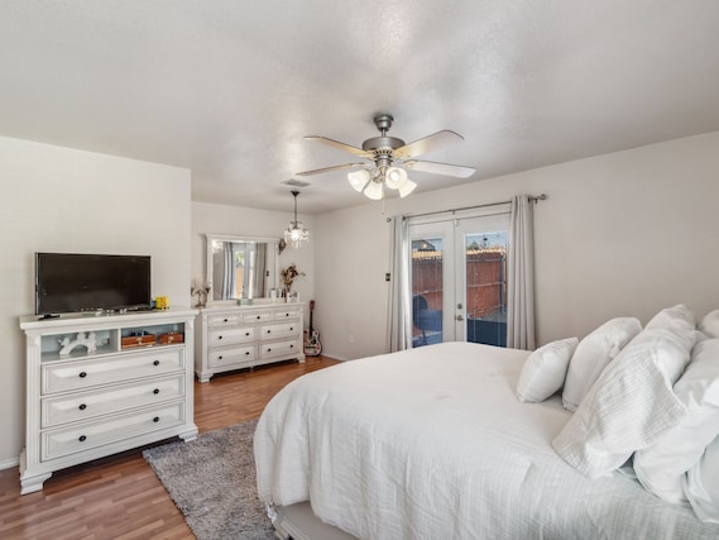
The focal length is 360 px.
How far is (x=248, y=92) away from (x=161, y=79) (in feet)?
1.48

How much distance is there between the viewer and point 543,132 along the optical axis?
2770 millimetres

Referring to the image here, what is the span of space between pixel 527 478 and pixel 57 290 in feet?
11.1

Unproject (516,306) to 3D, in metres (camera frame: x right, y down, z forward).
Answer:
(1.63, 0.38, 3.79)

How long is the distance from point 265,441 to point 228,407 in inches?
85.7

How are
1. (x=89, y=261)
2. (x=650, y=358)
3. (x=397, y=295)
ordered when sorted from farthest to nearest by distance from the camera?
(x=397, y=295)
(x=89, y=261)
(x=650, y=358)

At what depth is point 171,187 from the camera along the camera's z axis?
3.56 metres

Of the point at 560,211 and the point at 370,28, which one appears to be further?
the point at 560,211

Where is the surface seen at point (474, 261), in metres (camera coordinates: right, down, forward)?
(1.38, -0.11, 4.36)

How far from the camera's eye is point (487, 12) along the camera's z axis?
1462 millimetres

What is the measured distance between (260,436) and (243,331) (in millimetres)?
3386

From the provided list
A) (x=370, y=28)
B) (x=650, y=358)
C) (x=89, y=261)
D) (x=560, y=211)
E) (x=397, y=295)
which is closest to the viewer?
(x=650, y=358)

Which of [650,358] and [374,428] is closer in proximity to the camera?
[650,358]

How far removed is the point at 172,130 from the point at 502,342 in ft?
12.4

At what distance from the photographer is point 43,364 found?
2587 millimetres

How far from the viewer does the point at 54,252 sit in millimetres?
2984

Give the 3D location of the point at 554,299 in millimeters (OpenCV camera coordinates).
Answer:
(1950, 291, 3646)

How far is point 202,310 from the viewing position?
16.3 ft

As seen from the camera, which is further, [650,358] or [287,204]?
[287,204]

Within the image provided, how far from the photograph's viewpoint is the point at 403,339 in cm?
489

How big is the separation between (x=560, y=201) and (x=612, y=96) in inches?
59.7

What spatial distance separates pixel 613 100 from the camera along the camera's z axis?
224 centimetres

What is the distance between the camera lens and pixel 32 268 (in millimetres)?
2920
